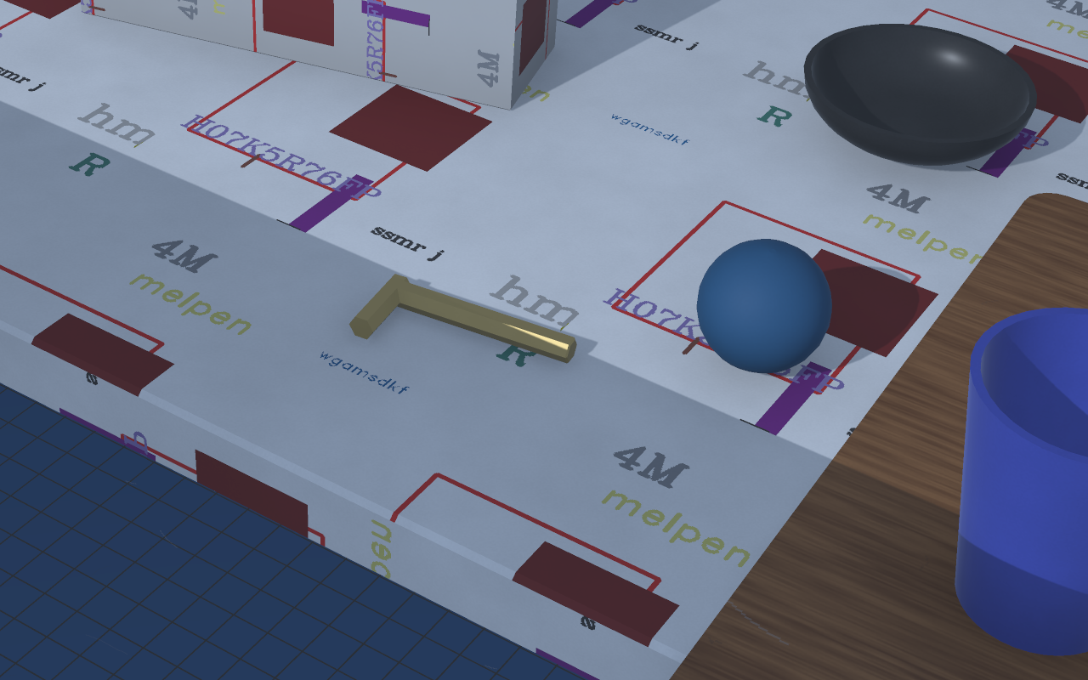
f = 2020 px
Of the point at (x=1079, y=631) and the bowl at (x=918, y=93), the shallower in depth is the point at (x=1079, y=631).
The depth of the ball at (x=764, y=306) is 66.4 centimeters.
Measured in 3D, the distance from the bowl at (x=918, y=93) to the ball at (x=764, y=306) is 21.9 centimeters.
Of the point at (x=477, y=56) and the hex key at (x=461, y=319), the one farther from the camera is the point at (x=477, y=56).
